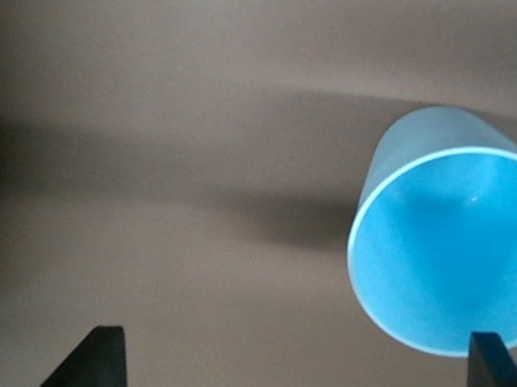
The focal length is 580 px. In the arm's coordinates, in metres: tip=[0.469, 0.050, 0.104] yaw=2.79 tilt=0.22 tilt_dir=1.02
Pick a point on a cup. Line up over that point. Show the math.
Cup: pixel (468, 234)
Spot straight below the gripper: (322, 201)
Offset right in the picture ≈ 0.065 m
Offset up in the picture ≈ -0.008 m
Picture right, in the arm's axes = (cos(yaw), sin(yaw)) = (cos(2.79), sin(2.79)) = (-0.939, 0.344)
Picture up, in the arm's axes = (-sin(yaw), cos(yaw)) = (-0.344, -0.939)
Move = offset right × picture right + offset up × picture up = 0.065 × (-0.939, 0.344) + (-0.008) × (-0.344, -0.939) = (-0.058, 0.030) m
Goal = tip + move = (0.469, 0.050) + (-0.058, 0.030) = (0.411, 0.080) m
Distance to move = √((-0.058)² + 0.030²) = 0.065 m
Lined up to begin with (within 0.02 m)? 0.065 ≥ 0.02, so no
